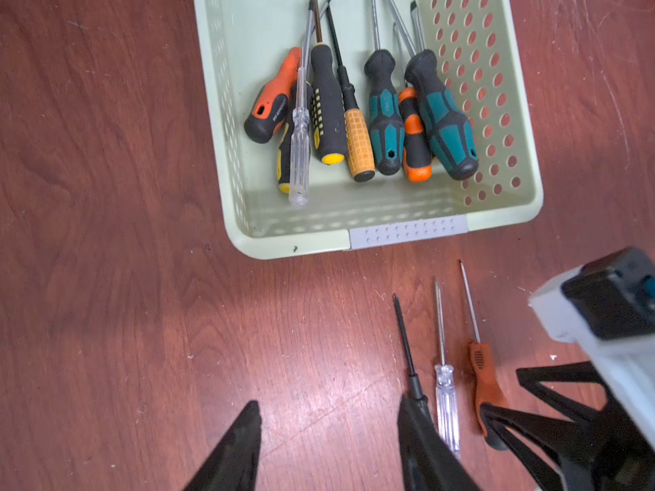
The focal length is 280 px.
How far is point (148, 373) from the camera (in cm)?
20.0
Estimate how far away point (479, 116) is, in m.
0.232
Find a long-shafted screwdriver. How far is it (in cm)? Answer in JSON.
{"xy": [385, 127], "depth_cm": 23.1}
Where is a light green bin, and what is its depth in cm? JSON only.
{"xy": [385, 210], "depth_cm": 25.3}
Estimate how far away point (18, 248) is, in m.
0.190
